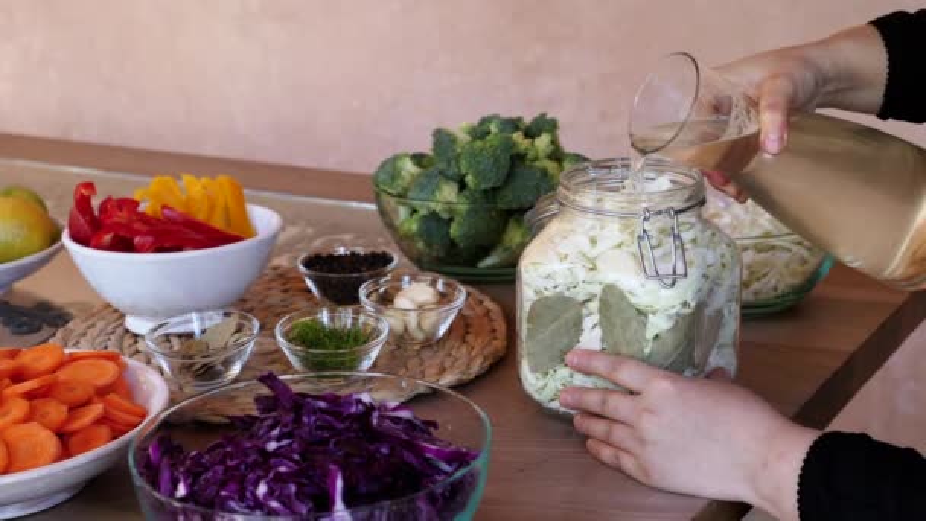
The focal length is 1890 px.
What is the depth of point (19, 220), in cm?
164.2
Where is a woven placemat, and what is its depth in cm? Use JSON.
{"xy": [296, 296], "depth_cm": 164.7}
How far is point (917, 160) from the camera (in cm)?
141.5
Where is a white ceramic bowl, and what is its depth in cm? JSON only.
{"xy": [177, 274], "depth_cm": 151.6}
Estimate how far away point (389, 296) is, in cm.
155.7
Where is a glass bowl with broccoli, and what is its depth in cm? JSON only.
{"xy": [471, 194], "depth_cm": 166.4}
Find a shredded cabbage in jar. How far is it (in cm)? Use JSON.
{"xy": [619, 265], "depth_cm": 134.3}
